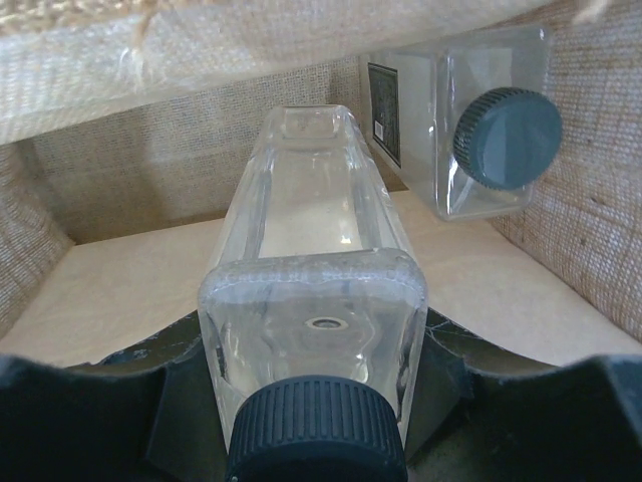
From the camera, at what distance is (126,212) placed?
321 mm

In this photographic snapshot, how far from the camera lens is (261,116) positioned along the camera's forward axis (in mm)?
297

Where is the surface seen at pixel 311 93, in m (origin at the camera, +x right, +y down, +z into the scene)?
(-0.007, -0.111, 0.293)

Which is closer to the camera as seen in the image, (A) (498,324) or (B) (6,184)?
(A) (498,324)

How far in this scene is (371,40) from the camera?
0.369 feet

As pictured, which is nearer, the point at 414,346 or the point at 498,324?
the point at 414,346

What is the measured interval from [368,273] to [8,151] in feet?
1.066

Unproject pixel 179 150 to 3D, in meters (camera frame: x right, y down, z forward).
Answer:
(-0.110, -0.071, 0.303)

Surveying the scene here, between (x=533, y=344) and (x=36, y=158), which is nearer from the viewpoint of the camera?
(x=533, y=344)

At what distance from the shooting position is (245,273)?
8.0 cm

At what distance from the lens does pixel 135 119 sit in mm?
290

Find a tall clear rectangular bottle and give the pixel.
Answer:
[311, 252]

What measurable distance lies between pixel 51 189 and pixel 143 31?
27.8cm

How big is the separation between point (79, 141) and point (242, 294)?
0.284 m

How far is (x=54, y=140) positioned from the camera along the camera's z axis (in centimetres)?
29.1

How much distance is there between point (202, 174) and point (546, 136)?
24.8 cm

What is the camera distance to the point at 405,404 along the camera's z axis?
95mm

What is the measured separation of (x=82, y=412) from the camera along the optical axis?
0.043m
